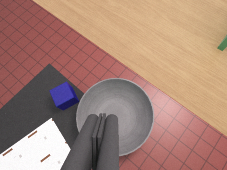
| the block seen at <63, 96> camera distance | 41 cm. |
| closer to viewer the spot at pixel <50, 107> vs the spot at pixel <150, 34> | The spot at pixel <50, 107>. |
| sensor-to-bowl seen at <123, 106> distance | 43 cm. |
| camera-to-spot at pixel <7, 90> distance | 48 cm. |
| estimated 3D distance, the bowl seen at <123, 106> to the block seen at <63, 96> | 15 cm. |
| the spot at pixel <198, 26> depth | 143 cm. |
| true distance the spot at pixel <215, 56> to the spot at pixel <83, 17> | 123 cm. |
